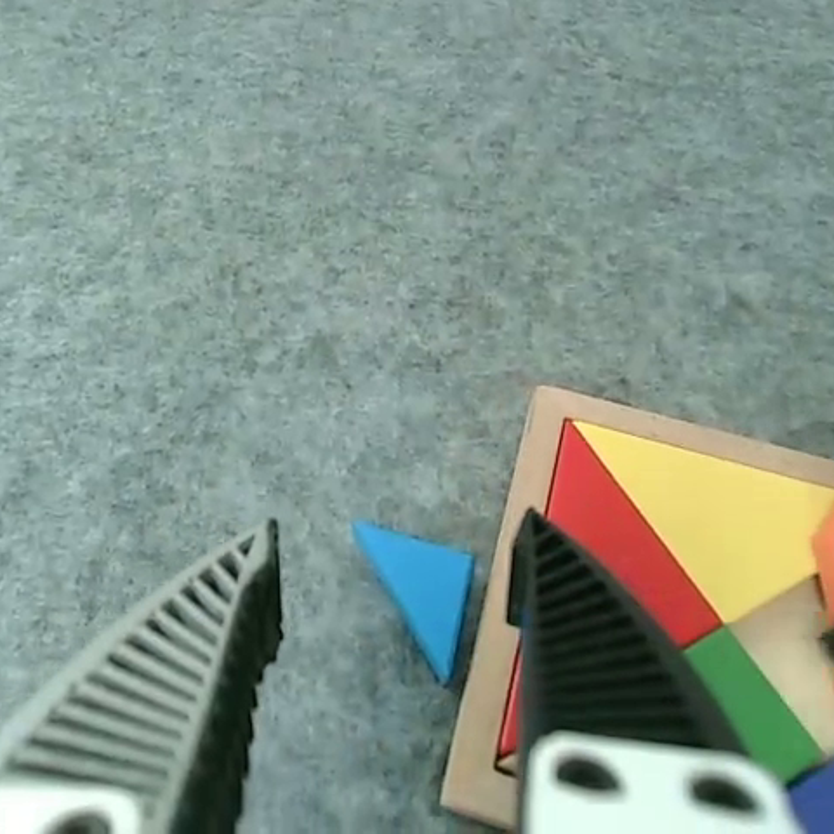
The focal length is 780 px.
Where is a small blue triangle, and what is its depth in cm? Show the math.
Location: (426, 577)
Edges: (397, 604), (472, 560)
Apparent span = sqrt((472 - 397)^2 + (604 - 560)^2) = 87 px
Actual span ≈ 2.4 cm
Distance from the camera = focal length * actual span / apparent span = 780 * 2.4 / 87 = 21.5 cm
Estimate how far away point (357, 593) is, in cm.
21.3
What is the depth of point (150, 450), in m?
0.232
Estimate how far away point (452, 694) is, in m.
0.201
